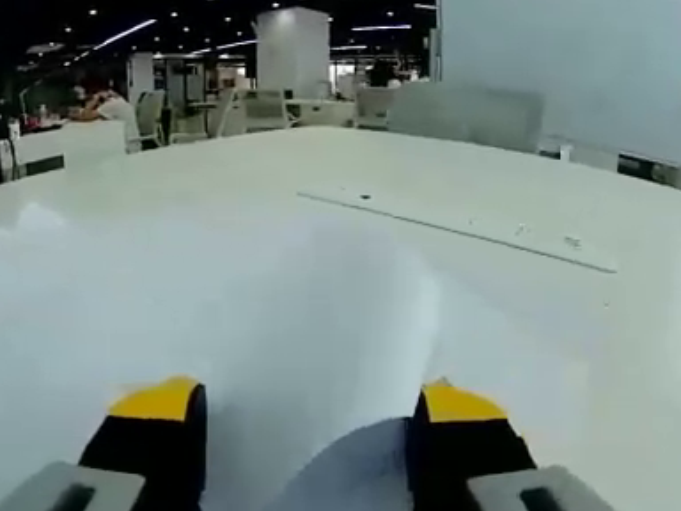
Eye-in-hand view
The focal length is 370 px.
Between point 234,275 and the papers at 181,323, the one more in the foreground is the papers at 181,323.
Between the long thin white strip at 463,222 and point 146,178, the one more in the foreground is the long thin white strip at 463,222.
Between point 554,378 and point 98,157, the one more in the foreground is point 554,378.
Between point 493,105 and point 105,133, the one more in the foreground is point 493,105.
